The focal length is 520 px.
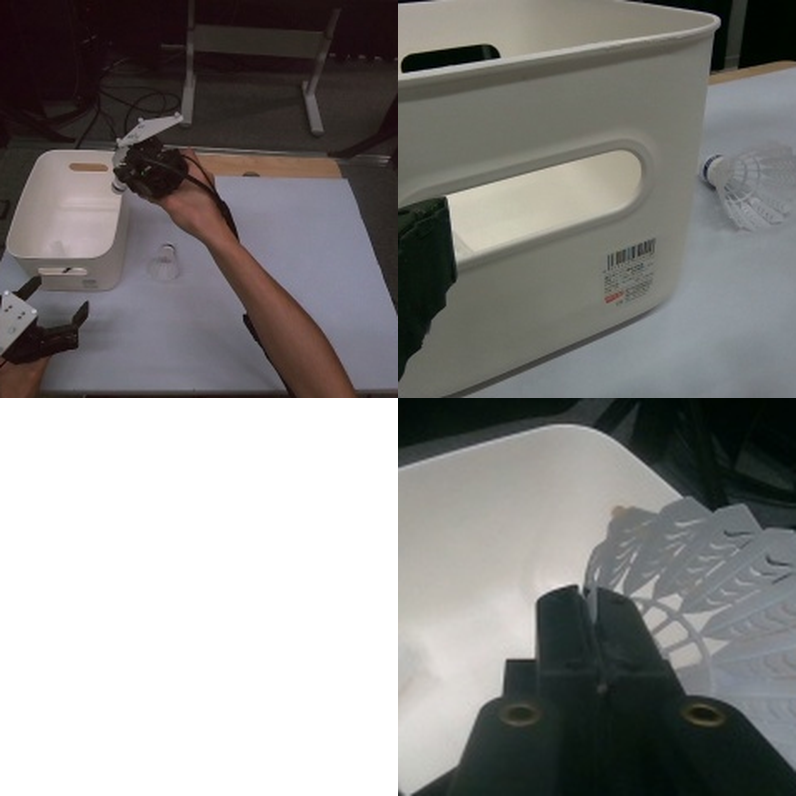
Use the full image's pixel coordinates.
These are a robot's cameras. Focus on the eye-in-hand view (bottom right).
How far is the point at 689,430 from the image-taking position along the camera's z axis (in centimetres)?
149.2

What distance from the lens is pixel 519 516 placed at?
0.375 metres

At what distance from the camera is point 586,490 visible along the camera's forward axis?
36.6cm

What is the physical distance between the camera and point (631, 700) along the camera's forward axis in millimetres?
82

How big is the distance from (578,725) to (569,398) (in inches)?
63.51

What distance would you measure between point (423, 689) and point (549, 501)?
16.3 centimetres

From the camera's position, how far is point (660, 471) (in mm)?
1641

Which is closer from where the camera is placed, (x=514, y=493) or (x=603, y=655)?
(x=603, y=655)

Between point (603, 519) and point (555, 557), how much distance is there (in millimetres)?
63

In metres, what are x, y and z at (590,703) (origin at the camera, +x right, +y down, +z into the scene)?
(-0.001, 0.017, 0.083)

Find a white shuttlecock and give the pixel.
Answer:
(741,631)

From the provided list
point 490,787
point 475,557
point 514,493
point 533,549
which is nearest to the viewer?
point 490,787

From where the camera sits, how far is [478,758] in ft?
0.210

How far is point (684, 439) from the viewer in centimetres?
156.1

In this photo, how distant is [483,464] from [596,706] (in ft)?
0.870

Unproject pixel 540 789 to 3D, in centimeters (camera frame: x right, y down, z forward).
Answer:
(-0.7, 2.2, 5.9)

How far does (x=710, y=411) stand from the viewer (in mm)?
1492
